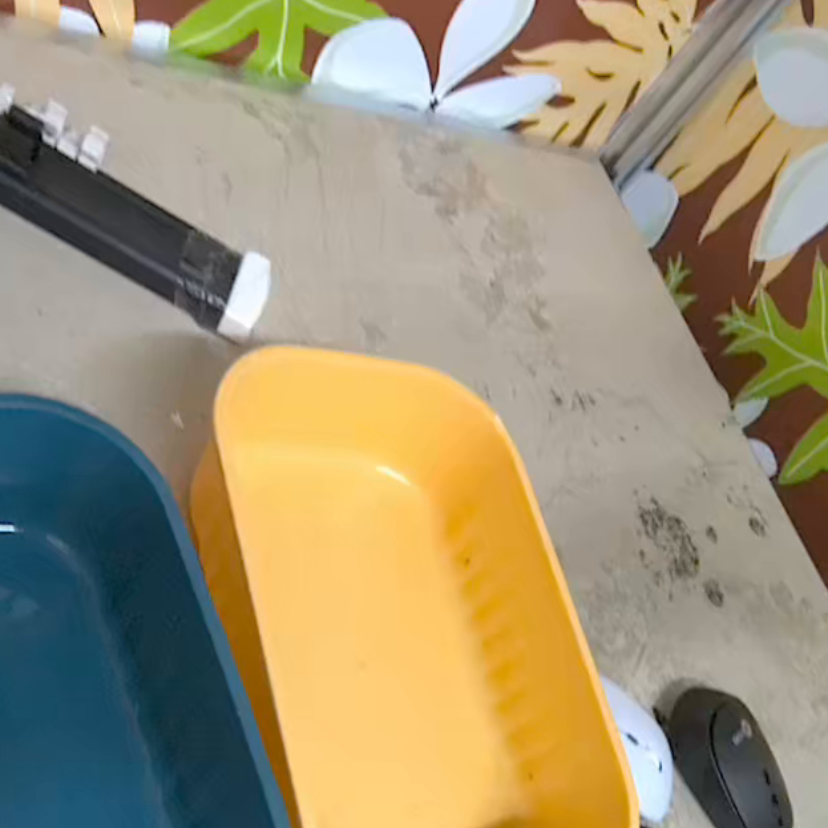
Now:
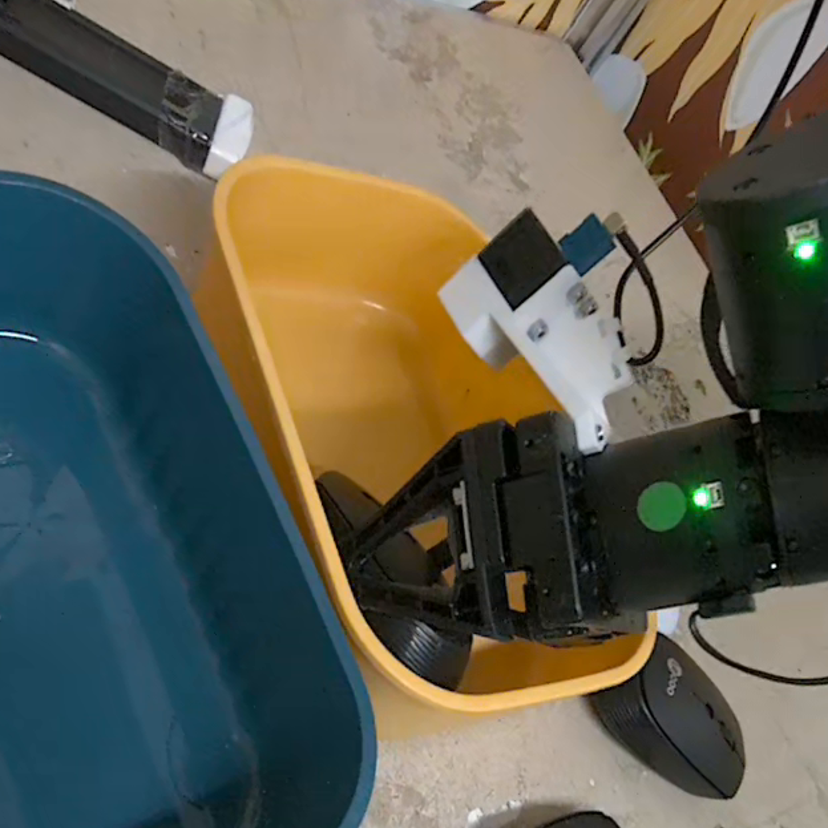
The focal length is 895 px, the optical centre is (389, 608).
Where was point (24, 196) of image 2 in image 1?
[22, 416]
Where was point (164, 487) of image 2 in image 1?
[146, 693]
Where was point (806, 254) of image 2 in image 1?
moved
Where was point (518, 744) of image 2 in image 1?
out of view
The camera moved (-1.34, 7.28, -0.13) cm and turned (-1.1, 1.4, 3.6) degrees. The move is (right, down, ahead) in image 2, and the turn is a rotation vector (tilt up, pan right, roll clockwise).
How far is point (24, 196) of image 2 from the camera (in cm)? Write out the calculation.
Match in image 1: (22, 416)
Lens distortion: small, but non-square pixels can throw off triangulation
Depth by eye ~ 30.8 cm
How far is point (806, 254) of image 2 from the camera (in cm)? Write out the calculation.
Match in image 1: it moved, so can't triangulate
Depth by eye ~ 22.2 cm
